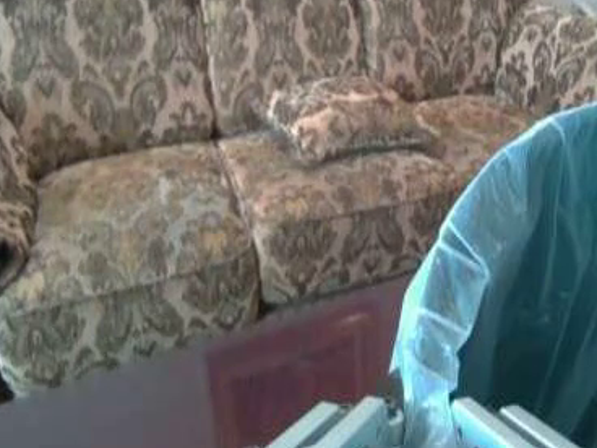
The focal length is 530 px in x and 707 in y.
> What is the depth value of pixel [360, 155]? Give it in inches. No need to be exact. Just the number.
57
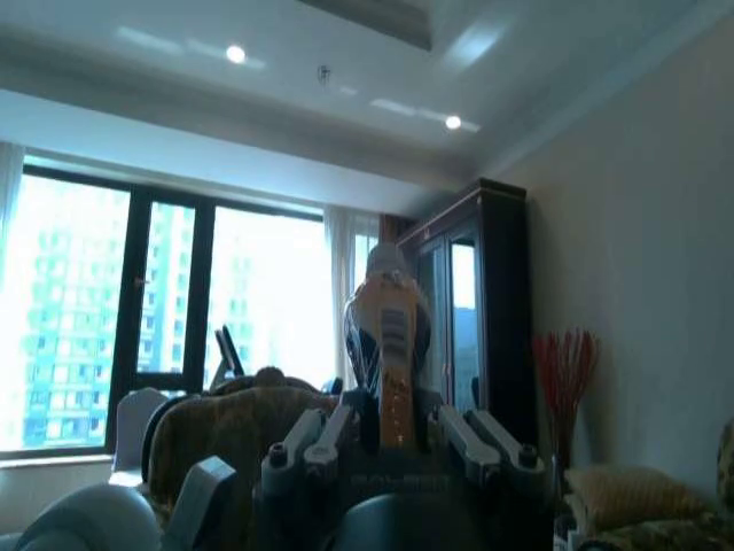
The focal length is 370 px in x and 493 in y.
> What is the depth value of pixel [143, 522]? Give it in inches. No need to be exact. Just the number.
12
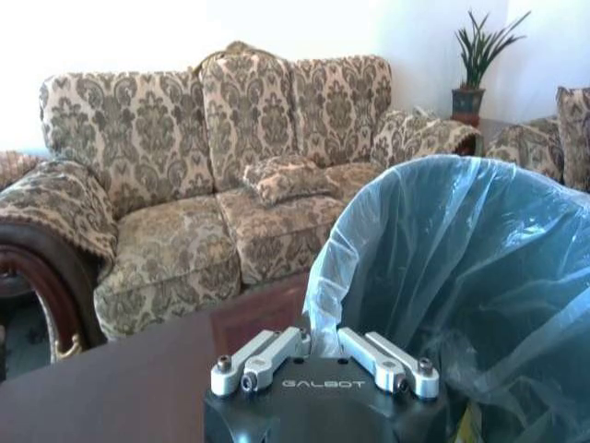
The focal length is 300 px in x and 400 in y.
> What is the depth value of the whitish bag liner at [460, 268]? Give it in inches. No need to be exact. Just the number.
12
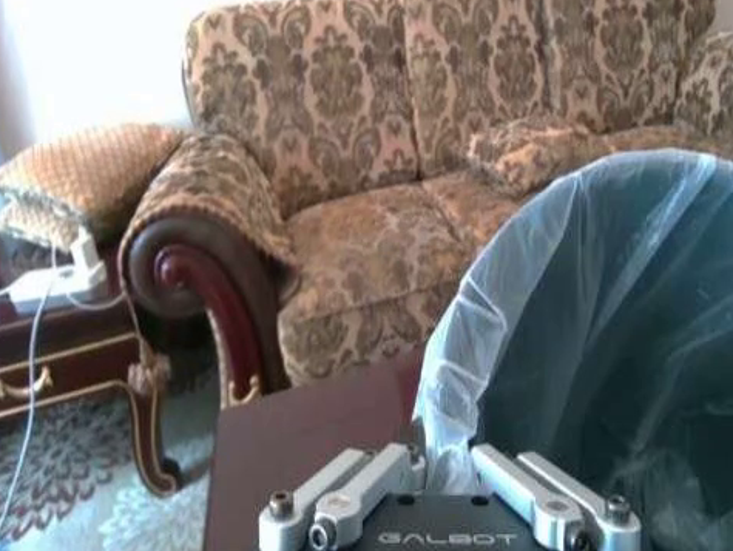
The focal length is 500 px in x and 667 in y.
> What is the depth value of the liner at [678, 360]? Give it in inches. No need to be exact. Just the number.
11
